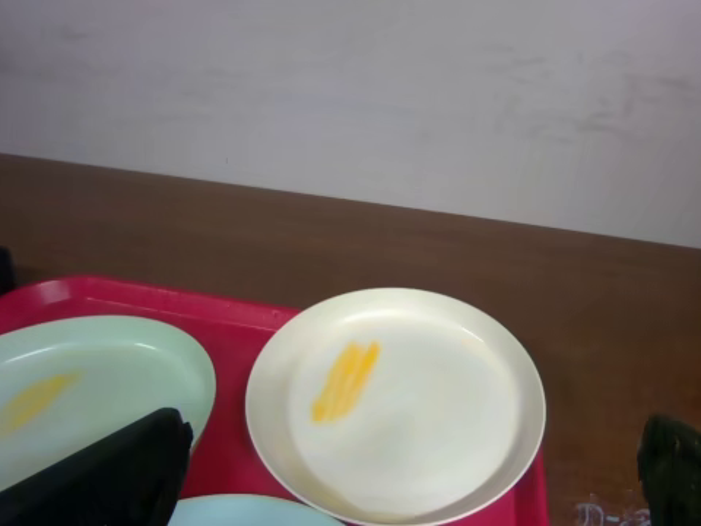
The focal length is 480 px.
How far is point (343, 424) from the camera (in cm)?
29.4
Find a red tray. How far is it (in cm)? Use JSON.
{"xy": [228, 323], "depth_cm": 38.2}
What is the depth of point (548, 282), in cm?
49.3
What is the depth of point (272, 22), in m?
0.550
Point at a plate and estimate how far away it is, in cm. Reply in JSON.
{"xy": [396, 393], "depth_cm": 31.9}
